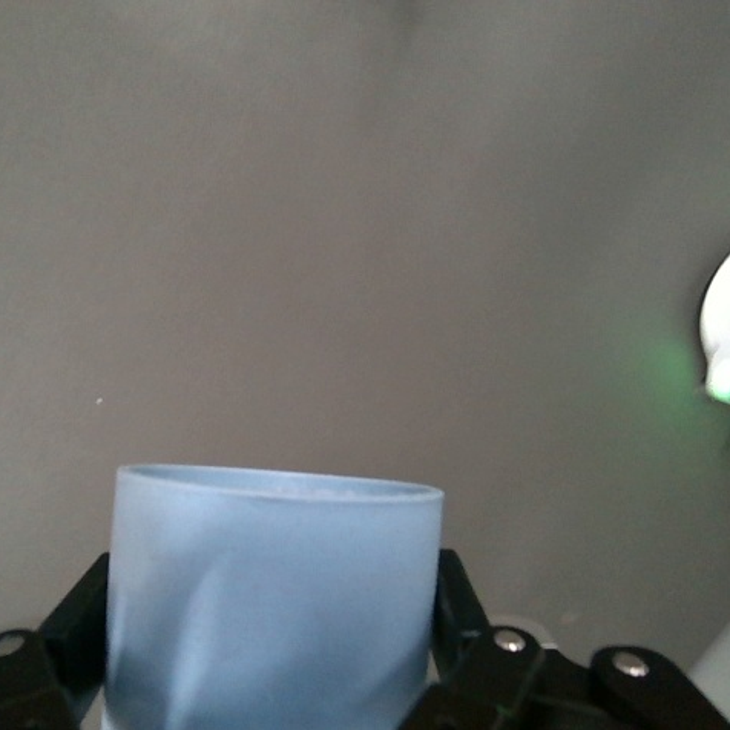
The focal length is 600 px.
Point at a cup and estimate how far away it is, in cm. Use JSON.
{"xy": [272, 591], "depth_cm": 10.5}
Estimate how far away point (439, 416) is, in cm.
55.1
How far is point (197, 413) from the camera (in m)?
0.531
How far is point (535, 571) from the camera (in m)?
0.599
